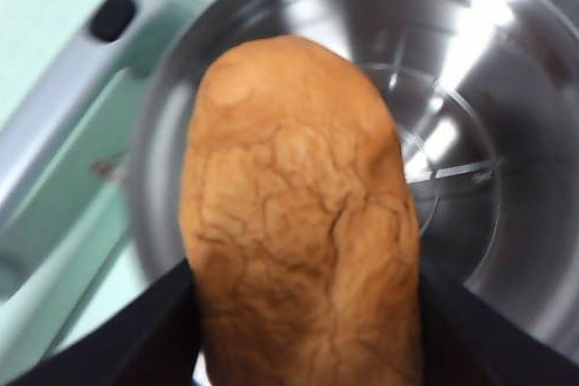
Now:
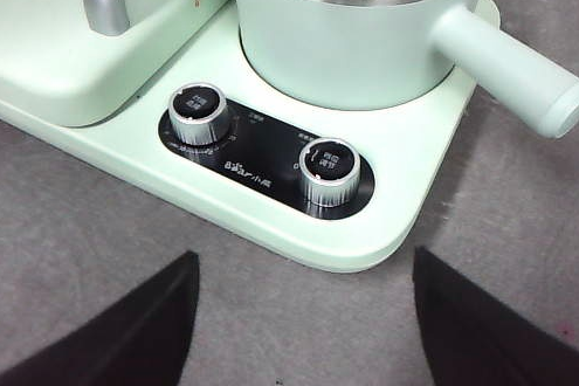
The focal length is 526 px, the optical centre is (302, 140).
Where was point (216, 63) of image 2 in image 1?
hidden
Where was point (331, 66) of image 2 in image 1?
hidden
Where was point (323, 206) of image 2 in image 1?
out of view
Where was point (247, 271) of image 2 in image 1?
out of view
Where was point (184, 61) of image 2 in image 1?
[123, 265]
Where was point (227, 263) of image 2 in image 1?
out of view
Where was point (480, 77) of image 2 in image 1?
out of view
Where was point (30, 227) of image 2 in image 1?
out of view
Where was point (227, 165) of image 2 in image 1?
out of view
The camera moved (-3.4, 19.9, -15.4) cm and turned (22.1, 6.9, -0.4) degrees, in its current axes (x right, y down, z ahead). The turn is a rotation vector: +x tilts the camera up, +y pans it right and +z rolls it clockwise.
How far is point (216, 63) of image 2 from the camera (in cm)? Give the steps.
Match in image 1: hidden, so can't triangulate
Estimated depth ≈ 35.2 cm
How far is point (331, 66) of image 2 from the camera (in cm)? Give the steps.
Match in image 1: hidden, so can't triangulate
Estimated depth ≈ 30.0 cm
